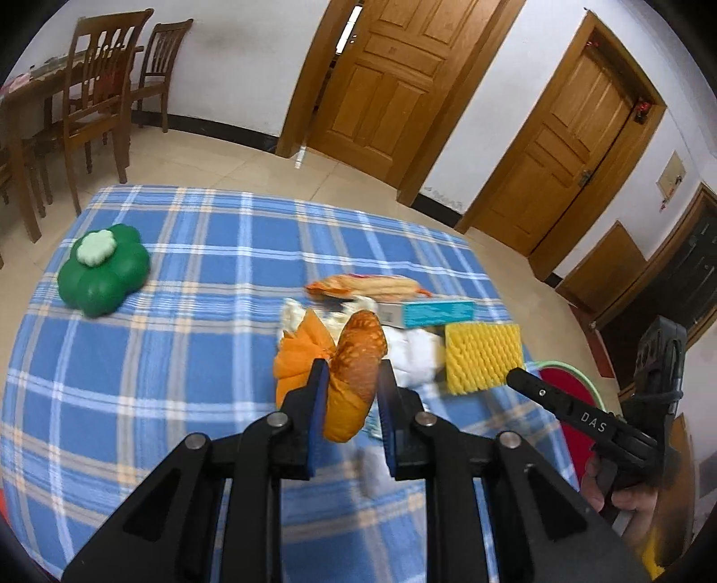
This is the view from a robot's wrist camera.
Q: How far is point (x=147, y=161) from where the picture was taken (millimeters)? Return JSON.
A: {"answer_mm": 1167}
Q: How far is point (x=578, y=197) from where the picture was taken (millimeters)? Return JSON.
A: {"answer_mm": 1598}
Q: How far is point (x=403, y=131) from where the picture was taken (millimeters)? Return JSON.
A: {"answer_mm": 1613}
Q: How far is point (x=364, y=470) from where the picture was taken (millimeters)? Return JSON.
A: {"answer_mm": 161}
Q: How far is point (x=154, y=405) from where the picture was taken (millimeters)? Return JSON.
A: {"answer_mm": 134}
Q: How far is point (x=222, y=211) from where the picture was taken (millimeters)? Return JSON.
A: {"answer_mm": 272}
